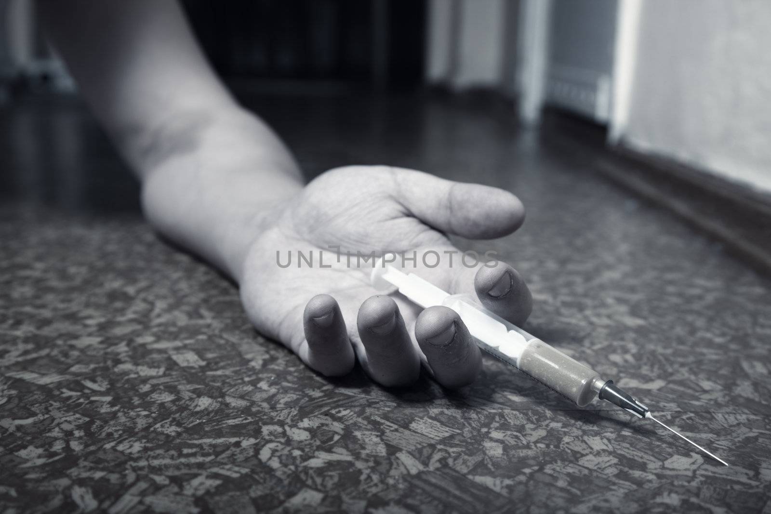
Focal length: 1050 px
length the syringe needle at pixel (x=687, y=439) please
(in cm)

3.6cm

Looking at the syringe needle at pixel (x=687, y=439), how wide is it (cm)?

0.1cm

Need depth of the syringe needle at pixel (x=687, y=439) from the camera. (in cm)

40.0cm

